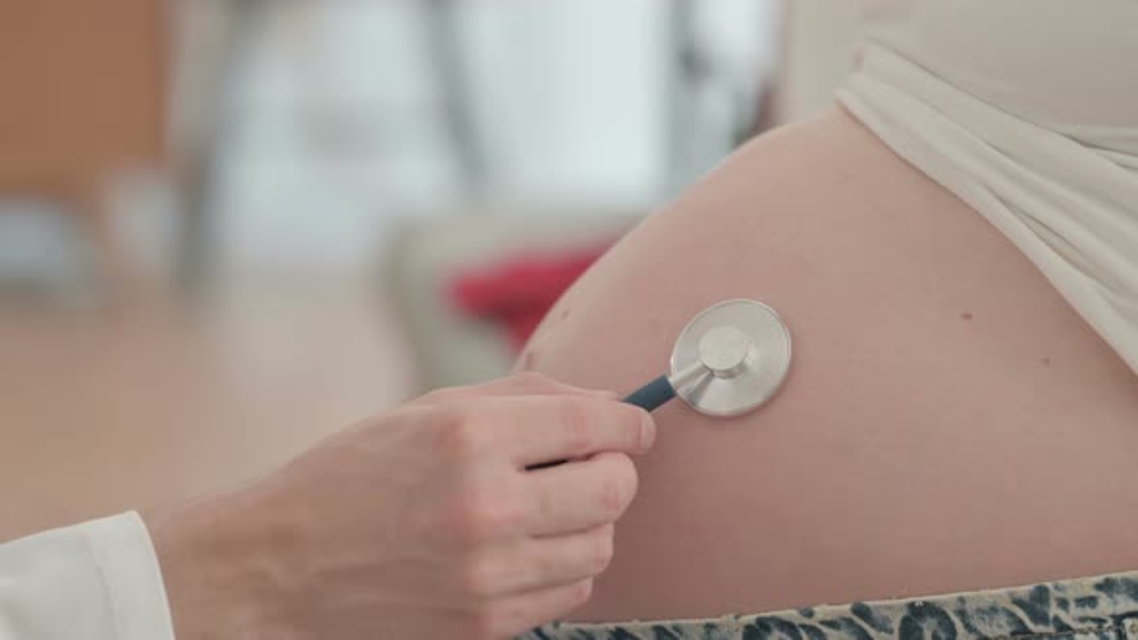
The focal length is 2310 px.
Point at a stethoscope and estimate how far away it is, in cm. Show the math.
Position in the image: (724, 361)
Endpoints: (629, 403), (785, 328)
Apparent span = √((785 - 629)² + (403 - 328)²) = 173 px
Actual span ≈ 6.4 cm
Depth = focal length · actual span / apparent span = 2310 · 6.4 / 173 = 85.5 cm
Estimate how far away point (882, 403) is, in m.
0.84
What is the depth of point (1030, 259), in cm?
84.9
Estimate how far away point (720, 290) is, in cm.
87.6
